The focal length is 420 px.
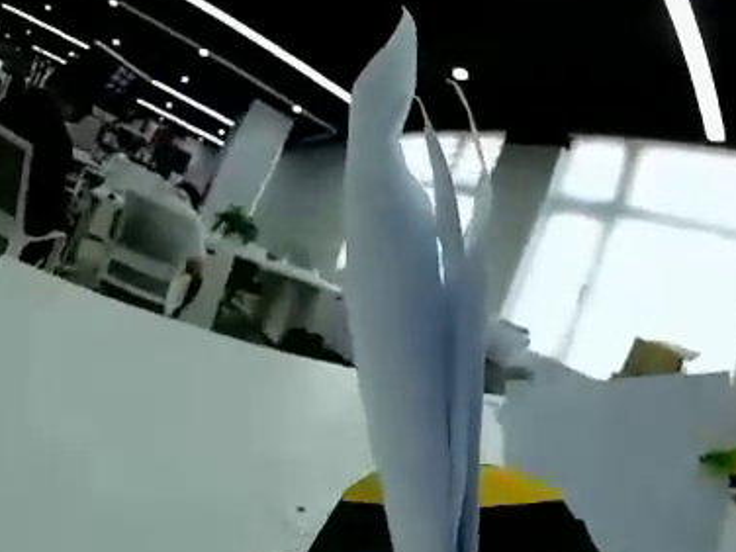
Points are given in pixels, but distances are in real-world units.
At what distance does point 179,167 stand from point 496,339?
209.26 inches

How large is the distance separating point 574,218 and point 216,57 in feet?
15.681

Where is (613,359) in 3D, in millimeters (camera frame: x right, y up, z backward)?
(1533, -543, -2240)

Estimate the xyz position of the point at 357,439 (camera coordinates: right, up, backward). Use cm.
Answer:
(-2.5, -27.3, -65.8)

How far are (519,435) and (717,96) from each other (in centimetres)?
230.2

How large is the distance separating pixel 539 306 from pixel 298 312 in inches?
80.08

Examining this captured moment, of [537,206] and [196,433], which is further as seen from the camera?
[537,206]

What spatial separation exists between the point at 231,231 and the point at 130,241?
1.521m

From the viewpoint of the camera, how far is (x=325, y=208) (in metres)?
5.567

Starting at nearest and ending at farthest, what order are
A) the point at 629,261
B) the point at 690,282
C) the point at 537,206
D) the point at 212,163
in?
the point at 690,282 < the point at 629,261 < the point at 537,206 < the point at 212,163

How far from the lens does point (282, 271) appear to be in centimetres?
333.7

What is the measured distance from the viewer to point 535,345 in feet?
8.863

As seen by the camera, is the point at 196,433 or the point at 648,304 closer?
the point at 196,433

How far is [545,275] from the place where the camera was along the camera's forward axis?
9.261 feet

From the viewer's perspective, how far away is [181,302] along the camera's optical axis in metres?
2.423

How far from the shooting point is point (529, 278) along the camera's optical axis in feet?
9.551

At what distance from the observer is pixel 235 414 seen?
0.562 m

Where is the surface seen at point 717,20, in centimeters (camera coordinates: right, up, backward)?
(191.6, 150.8, -136.9)

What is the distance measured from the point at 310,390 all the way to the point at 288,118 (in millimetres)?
5617

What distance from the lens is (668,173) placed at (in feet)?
7.455

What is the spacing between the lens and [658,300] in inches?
83.37

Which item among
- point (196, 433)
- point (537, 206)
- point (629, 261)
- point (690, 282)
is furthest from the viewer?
point (537, 206)

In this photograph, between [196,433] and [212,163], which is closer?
[196,433]
